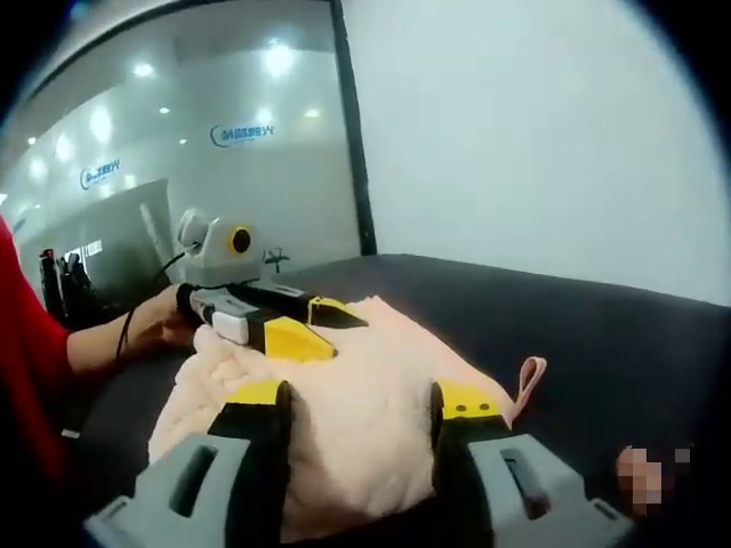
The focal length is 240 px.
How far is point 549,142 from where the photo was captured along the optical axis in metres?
0.28

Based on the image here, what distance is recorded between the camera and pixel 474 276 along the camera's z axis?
1.329 feet

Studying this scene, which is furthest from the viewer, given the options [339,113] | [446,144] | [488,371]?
[339,113]

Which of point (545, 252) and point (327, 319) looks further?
point (545, 252)

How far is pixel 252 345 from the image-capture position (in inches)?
6.00

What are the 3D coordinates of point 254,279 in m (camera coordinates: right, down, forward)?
(-0.113, 0.005, 0.229)

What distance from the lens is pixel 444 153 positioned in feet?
1.73

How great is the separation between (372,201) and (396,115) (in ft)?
1.12

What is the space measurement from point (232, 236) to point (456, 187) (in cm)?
51.0

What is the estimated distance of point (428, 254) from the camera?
678 millimetres

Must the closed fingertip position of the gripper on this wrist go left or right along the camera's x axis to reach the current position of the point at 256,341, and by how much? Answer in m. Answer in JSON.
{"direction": "left", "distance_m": 0.086}

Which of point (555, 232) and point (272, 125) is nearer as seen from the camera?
point (555, 232)

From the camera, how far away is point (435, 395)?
0.10m

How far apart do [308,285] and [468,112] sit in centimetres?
53.5

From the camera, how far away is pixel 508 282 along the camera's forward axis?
34.4 cm

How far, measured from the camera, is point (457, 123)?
1.513 ft

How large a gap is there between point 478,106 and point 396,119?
0.32 metres

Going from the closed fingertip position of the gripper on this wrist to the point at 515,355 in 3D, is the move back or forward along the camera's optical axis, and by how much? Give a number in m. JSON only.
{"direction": "forward", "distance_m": 0.024}

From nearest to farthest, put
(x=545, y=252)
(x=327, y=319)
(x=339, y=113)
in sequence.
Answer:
(x=327, y=319), (x=545, y=252), (x=339, y=113)

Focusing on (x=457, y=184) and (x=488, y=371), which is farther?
(x=457, y=184)

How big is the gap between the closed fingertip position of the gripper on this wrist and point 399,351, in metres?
0.02

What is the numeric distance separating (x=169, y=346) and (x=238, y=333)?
0.15m

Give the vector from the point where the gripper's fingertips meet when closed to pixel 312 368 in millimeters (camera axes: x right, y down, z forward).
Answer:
(-41, -1, 1)

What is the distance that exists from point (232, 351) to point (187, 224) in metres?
0.12

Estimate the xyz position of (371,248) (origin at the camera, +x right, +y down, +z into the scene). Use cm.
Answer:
(3.0, -10.1, 94.6)

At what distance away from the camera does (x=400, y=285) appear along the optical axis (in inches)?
16.22

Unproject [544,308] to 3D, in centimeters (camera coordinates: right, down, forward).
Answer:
(20.9, 4.1, 22.0)
